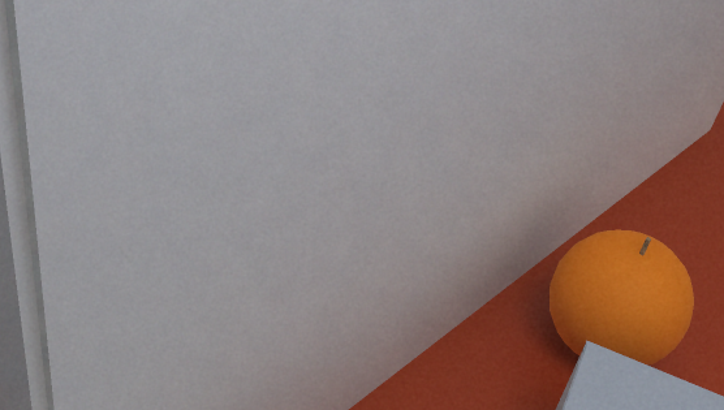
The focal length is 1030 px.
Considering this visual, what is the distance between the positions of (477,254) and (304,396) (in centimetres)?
11.7

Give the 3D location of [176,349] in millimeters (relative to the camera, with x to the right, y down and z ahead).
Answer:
(-61, 48, 339)

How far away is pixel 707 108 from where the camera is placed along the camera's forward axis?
671mm

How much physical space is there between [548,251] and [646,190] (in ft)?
0.333

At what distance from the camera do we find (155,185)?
0.283m

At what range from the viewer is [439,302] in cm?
50.0

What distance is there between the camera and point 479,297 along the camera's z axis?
1.774 ft

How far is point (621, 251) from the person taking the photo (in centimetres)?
50.1

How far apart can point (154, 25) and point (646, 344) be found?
327mm

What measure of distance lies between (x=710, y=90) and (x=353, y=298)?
0.340m

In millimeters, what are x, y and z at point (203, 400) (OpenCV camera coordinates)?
(-57, 71, 374)

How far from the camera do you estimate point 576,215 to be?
587 mm

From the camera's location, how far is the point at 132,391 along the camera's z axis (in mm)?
333

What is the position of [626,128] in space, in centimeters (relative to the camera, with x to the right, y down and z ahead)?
(14.6, -4.2, 56.6)

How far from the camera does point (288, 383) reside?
0.421 metres

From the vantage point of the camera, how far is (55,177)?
25.2cm
